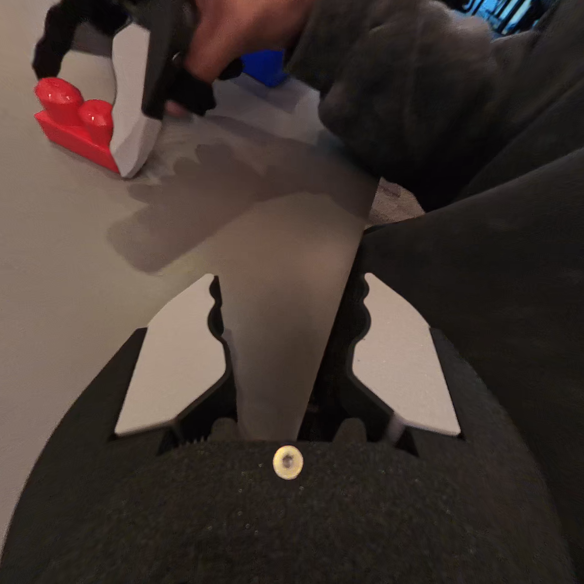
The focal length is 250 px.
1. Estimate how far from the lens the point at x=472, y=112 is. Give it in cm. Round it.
22 centimetres or so.
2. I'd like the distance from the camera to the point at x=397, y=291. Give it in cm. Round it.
About 20 centimetres.
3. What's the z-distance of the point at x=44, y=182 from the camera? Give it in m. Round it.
0.18 metres or so.
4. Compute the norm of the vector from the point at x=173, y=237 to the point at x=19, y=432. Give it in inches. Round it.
It comes to 6 inches.
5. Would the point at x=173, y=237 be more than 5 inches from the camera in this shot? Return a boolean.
true
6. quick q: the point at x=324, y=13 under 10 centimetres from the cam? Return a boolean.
false
